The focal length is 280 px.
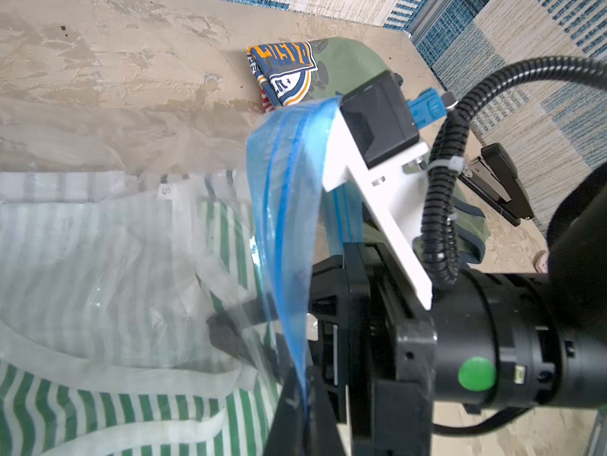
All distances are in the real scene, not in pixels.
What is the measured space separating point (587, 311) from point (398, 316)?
70 mm

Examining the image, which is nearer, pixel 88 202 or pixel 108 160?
pixel 88 202

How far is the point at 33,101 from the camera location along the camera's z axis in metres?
0.229

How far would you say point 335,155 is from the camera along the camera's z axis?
111 millimetres

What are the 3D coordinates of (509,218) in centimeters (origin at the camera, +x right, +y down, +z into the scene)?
(35.2, -1.6, 47.6)

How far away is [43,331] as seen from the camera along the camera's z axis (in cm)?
16.5

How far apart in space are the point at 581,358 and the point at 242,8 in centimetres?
49.7

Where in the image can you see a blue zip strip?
(282, 217)

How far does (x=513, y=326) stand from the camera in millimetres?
115

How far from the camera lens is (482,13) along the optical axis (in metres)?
0.539

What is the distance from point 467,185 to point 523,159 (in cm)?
18.7

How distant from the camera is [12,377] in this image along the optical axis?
0.506ft

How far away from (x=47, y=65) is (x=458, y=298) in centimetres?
36.0

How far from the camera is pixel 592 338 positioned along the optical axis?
0.110 m

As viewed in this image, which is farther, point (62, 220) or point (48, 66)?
point (48, 66)

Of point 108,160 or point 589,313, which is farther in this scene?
point 108,160

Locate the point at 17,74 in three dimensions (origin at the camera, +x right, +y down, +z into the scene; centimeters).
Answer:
(-24.1, -12.1, 23.2)

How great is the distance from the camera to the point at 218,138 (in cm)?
29.5
